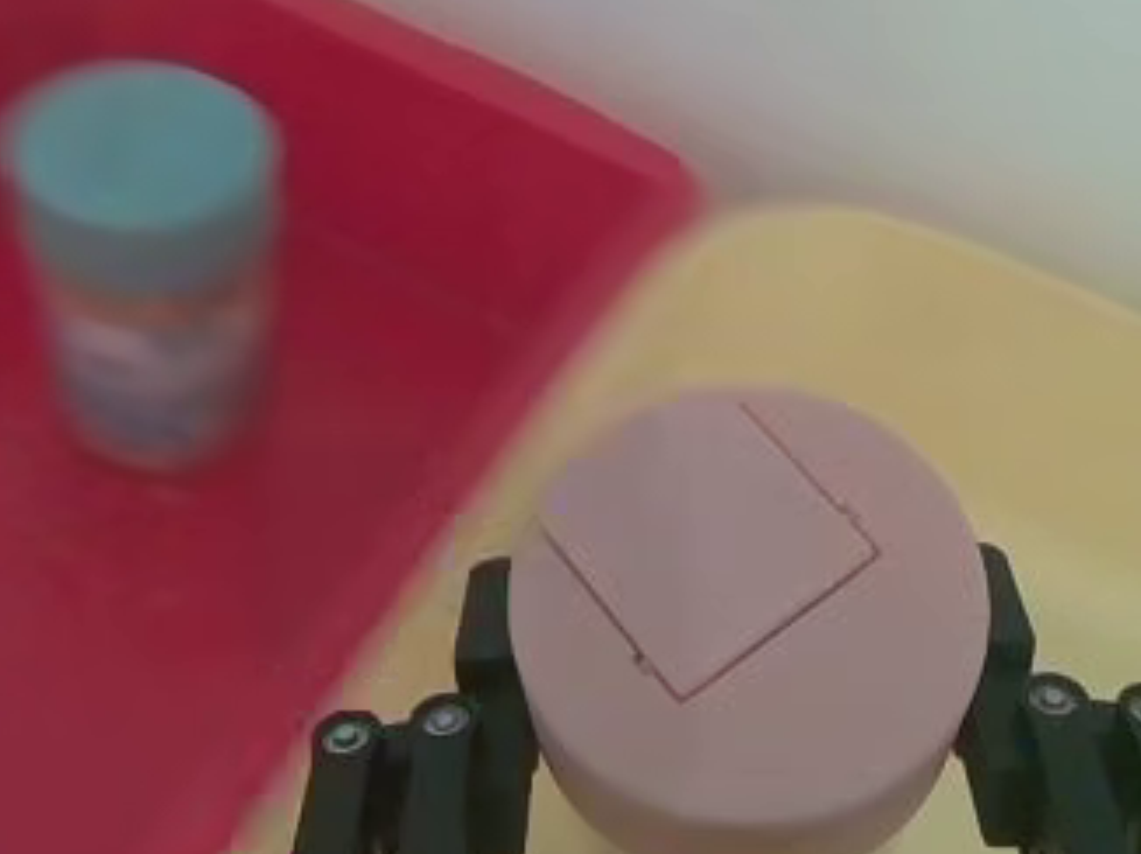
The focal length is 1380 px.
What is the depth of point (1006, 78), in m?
0.324
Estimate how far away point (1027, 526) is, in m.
0.338
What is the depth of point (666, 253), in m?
0.288
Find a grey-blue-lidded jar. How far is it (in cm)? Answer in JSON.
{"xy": [138, 162], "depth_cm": 26.0}
